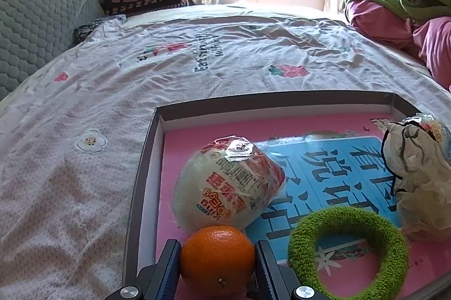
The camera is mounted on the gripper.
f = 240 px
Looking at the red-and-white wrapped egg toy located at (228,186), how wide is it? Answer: 6.3 cm
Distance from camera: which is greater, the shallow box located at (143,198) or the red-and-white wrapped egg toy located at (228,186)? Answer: The shallow box
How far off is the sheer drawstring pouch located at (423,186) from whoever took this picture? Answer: 10.4 cm
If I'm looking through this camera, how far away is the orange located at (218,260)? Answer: 10.1 cm
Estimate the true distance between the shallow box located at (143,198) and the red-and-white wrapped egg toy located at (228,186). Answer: 6.2 cm
